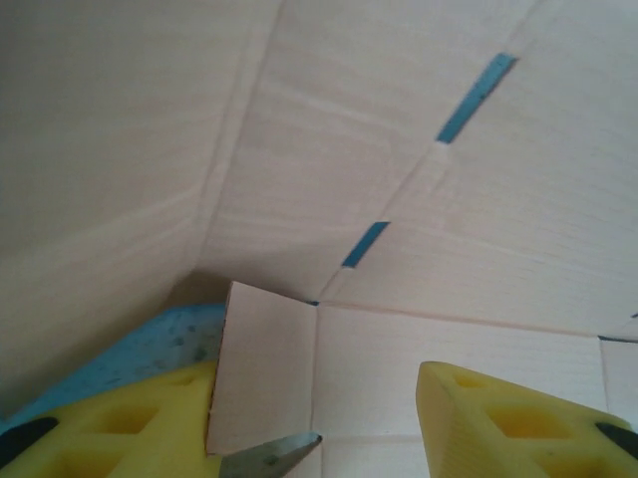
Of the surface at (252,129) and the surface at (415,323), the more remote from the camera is the surface at (415,323).
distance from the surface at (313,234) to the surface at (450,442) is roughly fifty-one millimetres
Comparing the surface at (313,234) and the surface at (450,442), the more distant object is the surface at (313,234).
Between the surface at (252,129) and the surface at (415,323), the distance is ninety-three millimetres.
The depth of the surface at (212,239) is eighty-six millimetres.
